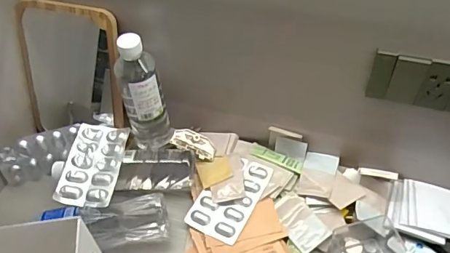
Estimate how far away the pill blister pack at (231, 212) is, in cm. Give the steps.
Opposite edges: (250, 160), (207, 235)
Actual span ~ 12.8 cm
Span in the image = sqrt((250 - 207)**2 + (235 - 160)**2) = 86 px
Focal length ~ 430 px
Depth = focal length * actual span / span in the image = 430 * 12.8 / 86 = 64.0 cm
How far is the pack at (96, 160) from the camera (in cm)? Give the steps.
Opposite edges: (105, 125), (78, 206)
Actual span ~ 12.5 cm
Span in the image = sqrt((105 - 78)**2 + (206 - 125)**2) = 85 px
Depth = focal length * actual span / span in the image = 430 * 12.5 / 85 = 63.2 cm
